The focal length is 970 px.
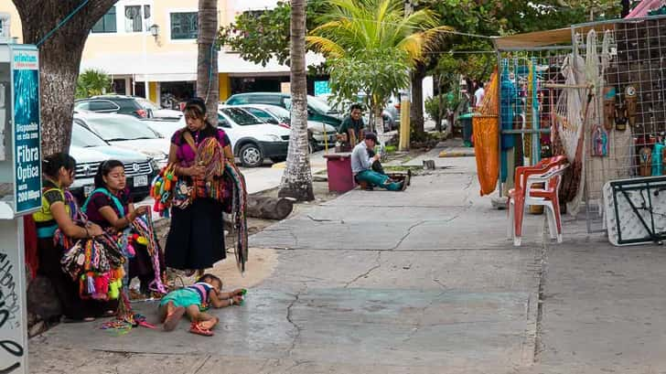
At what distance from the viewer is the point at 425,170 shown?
66.6 ft

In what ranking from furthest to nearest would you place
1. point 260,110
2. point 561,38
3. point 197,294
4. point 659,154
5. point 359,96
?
point 260,110 → point 359,96 → point 561,38 → point 659,154 → point 197,294

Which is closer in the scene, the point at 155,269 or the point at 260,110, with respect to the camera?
the point at 155,269

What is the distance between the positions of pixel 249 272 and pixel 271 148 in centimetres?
1455

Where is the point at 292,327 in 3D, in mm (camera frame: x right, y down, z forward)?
(-296, 1025, 7055)

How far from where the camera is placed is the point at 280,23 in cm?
2562

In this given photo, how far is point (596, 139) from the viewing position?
9.99m

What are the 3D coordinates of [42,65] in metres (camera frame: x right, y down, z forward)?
(-2.29, -0.96, 7.65)

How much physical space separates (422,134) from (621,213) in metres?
19.6

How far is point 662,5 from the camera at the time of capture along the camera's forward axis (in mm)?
11219

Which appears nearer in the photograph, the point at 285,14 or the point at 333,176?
the point at 333,176

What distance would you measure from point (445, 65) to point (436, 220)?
16.0 metres

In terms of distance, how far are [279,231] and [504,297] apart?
14.1ft

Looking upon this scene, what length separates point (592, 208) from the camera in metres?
12.5

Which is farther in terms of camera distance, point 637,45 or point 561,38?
point 561,38

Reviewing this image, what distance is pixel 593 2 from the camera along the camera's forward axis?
2542cm

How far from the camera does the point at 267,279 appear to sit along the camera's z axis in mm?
8789

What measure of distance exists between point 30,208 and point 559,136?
22.8 ft

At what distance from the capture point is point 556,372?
19.4 ft

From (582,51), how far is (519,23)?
1582 cm

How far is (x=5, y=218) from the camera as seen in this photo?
548 cm

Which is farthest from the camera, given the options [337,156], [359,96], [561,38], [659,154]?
[359,96]

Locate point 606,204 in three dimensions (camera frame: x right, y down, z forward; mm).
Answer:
(2721, 173, 9664)
